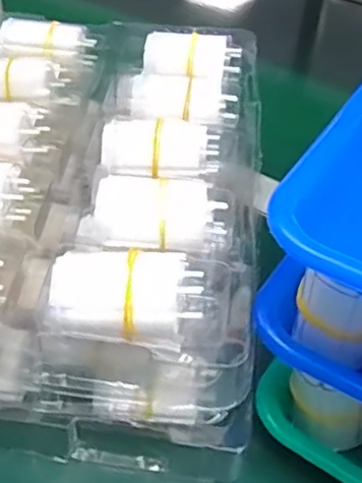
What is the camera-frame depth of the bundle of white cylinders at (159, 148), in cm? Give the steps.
Opposite edges: (101, 148), (219, 148)
Physical size parallel to the image plane ≈ 6.6 cm
Size in the image = 219 - 101 = 118 px
Focal length ≈ 640 px
Depth = focal length × physical size / size in the image = 640 × 6.6 / 118 = 35.8 cm
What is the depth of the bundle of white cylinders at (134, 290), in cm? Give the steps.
Opposite edges: (47, 291), (201, 307)
Physical size parallel to the image plane ≈ 6.8 cm
Size in the image = √((201 - 47)² + (307 - 291)²) = 155 px
Depth = focal length × physical size / size in the image = 640 × 6.8 / 155 = 28.1 cm
